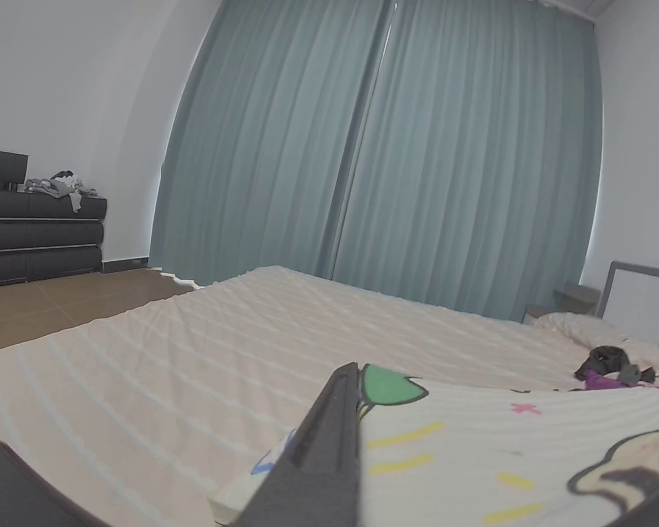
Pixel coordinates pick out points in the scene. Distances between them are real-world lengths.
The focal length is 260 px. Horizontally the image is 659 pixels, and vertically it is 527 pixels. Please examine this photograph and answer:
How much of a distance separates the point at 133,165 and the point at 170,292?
3.270 feet

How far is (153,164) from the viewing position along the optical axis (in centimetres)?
184.4

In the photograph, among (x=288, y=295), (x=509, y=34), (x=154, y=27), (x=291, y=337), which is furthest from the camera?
(x=154, y=27)

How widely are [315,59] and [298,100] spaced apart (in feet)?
1.136

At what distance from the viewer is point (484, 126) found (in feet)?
4.453

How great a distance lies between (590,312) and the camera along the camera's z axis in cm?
114.9

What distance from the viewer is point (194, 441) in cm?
32.6

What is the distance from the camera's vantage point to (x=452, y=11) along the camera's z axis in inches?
50.03

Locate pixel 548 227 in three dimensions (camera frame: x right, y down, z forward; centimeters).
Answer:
(144.6, -20.5, 138.0)

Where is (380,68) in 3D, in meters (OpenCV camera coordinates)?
(0.321, -1.306, 1.458)

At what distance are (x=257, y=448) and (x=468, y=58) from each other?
2.176 meters

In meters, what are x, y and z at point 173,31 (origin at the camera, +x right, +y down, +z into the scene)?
(-1.298, -1.757, 1.444)

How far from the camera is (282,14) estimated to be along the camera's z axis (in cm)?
155.7

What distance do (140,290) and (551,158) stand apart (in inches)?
117.40

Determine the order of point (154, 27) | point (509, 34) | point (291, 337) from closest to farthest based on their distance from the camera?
point (291, 337) < point (509, 34) < point (154, 27)

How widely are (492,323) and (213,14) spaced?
318.2 cm

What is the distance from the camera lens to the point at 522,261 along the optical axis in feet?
4.632

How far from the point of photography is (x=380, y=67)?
1457mm

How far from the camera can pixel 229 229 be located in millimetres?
1831

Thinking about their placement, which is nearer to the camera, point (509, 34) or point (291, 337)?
point (291, 337)

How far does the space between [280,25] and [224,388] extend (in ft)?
7.768

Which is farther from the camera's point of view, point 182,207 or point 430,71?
point 182,207

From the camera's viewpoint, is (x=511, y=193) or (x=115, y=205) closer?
(x=511, y=193)
